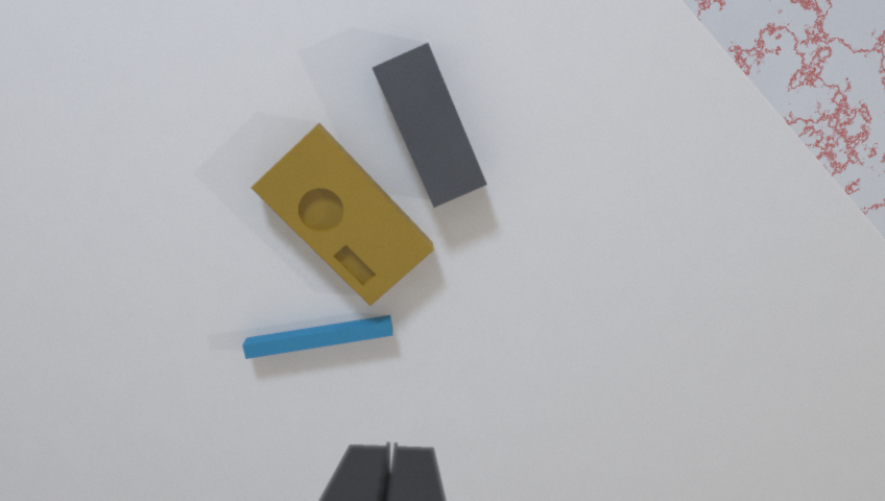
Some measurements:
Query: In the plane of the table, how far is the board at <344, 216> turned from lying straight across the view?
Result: About 48 deg.
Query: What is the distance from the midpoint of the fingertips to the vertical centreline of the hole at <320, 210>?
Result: About 4 centimetres.
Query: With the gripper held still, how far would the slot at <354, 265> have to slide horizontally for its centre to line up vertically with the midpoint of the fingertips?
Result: About 4 centimetres.
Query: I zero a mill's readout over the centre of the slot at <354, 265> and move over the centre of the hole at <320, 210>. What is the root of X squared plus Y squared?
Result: About 3 centimetres.
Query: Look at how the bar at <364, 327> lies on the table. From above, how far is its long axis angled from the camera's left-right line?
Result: About 8 deg.
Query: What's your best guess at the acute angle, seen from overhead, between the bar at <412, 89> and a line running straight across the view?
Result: About 67 deg.
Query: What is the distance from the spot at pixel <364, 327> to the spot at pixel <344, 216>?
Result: About 6 centimetres.
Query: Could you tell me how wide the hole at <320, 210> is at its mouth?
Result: About 2 centimetres.
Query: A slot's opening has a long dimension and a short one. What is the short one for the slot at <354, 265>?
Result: About 1 centimetre.
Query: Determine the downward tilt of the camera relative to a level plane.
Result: About 74 deg.
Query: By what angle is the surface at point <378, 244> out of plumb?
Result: About 90 deg.
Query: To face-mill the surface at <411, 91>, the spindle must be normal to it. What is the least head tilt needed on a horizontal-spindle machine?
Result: About 90 deg.
